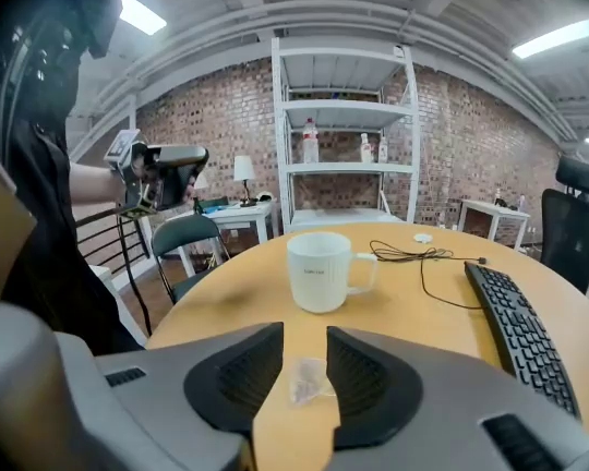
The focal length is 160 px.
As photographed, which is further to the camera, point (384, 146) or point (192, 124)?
point (192, 124)

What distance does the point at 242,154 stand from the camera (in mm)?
1654

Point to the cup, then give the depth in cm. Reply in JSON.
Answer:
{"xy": [319, 272], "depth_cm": 19.4}

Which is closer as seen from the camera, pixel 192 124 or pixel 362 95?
pixel 362 95

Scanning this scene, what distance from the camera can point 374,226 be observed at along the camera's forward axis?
59.9cm

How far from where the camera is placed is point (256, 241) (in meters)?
1.94

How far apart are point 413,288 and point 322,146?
1.60 metres

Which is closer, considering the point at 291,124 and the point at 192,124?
the point at 291,124

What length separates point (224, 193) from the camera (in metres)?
1.80

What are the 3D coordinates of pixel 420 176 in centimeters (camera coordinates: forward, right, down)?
(143.7, 132.4, -66.0)

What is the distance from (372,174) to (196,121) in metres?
2.02

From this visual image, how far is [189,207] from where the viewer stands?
1871 mm

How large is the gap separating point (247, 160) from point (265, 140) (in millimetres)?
646

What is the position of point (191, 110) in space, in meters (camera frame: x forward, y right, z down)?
(1.531, -1.212, -1.450)

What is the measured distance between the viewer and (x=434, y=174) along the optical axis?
1401 millimetres

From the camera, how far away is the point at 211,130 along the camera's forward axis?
5.236 feet

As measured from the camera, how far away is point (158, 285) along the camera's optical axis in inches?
71.10

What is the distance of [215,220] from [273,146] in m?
1.00
